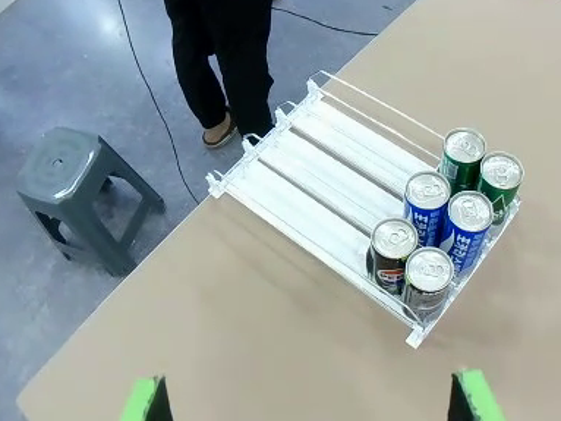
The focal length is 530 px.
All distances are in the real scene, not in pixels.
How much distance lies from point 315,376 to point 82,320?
1.311 metres

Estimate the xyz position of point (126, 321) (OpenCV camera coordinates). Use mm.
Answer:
(-216, 154, 706)

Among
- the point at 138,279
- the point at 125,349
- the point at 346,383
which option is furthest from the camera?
the point at 138,279

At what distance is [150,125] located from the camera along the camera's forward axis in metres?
2.105

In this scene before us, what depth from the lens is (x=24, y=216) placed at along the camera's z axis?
196.8 cm

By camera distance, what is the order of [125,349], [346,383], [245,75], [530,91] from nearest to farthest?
[346,383] → [125,349] → [530,91] → [245,75]

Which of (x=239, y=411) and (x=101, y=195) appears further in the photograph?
(x=101, y=195)

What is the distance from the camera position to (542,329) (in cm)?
60.5

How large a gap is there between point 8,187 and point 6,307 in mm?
563

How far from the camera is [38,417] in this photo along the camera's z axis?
65.4 centimetres

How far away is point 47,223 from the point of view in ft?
5.506

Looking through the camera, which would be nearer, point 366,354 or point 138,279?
point 366,354

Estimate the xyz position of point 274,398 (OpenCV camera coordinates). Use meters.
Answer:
(-0.009, 0.232, 0.625)

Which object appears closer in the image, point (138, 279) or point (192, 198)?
point (138, 279)

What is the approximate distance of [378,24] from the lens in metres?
2.205

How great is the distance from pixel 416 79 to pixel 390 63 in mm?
57

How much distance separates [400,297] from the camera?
638mm

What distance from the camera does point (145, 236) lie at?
71.99 inches

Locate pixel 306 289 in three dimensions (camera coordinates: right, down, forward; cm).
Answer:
(3.4, 10.4, 68.9)

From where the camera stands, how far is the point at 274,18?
233.1 cm

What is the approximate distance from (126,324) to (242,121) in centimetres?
105.2

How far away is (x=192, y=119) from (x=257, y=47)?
73.2 centimetres

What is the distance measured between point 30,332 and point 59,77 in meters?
1.280
